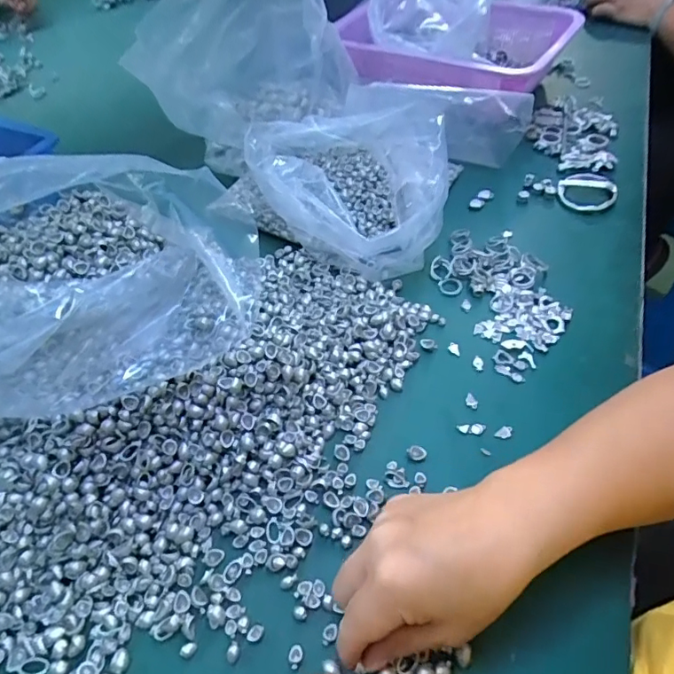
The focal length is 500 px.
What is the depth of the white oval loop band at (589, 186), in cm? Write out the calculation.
Edges: (556, 193), (618, 193)
Physical span ≈ 6.6 cm
Span in the image = 618 − 556 = 62 px
Distance from the camera = focal length × physical span ÷ span in the image = 500 × 6.6 ÷ 62 = 53.2 cm
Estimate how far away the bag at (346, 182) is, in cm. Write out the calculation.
Edges: (244, 188), (449, 188)
Physical span ≈ 20.7 cm
Span in the image = 449 − 244 = 205 px
Distance from the camera = focal length × physical span ÷ span in the image = 500 × 20.7 ÷ 205 = 50.5 cm
